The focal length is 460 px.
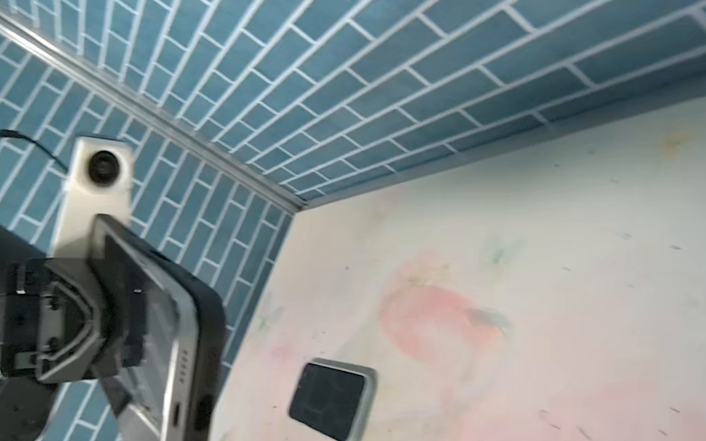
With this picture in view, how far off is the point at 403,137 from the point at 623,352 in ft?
1.23

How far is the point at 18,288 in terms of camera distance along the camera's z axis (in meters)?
0.23

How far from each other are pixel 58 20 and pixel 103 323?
688 mm

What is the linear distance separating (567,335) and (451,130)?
288 mm

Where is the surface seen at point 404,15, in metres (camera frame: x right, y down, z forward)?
(0.046, -0.186, 0.470)

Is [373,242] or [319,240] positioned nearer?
[373,242]

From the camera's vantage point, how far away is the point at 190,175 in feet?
2.90

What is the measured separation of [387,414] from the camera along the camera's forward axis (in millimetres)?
487

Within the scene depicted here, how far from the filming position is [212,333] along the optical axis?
148mm

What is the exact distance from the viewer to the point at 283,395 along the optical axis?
0.66 m

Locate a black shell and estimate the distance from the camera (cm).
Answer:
(212, 328), 14.8 cm

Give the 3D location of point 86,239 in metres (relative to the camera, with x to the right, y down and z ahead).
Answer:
(-0.150, 0.011, 0.235)

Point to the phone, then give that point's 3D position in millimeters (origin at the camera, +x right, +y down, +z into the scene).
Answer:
[166,350], at (-66, 43, 152)

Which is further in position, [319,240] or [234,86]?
[319,240]

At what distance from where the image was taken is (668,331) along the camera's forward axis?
0.34 metres

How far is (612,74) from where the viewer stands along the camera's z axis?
0.46 meters

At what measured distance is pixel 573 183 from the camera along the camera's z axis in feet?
1.50

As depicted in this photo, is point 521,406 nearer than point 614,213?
Yes

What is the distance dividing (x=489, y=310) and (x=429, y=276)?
96 mm
